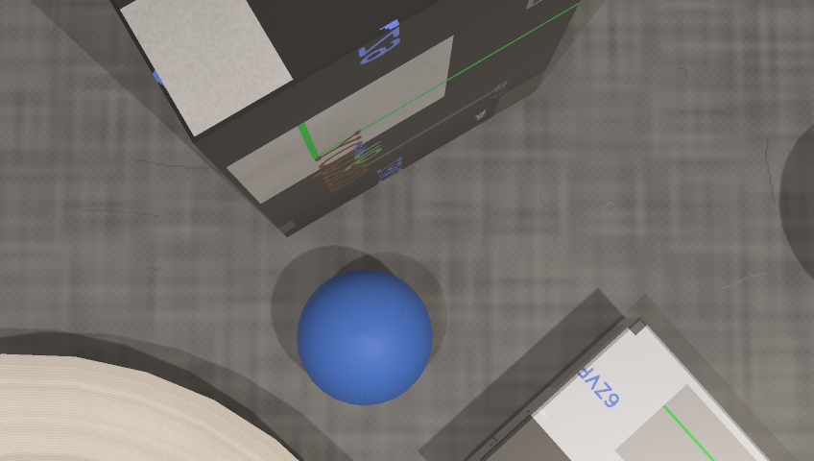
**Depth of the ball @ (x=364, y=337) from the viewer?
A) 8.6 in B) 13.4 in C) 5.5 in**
B)

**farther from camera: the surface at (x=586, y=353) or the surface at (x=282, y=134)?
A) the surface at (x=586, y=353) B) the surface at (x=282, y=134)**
A)

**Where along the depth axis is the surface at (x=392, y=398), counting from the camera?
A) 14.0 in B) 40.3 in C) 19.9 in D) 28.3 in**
A)

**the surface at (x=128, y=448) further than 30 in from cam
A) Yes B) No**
B)

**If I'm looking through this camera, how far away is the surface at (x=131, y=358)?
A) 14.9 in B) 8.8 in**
A)

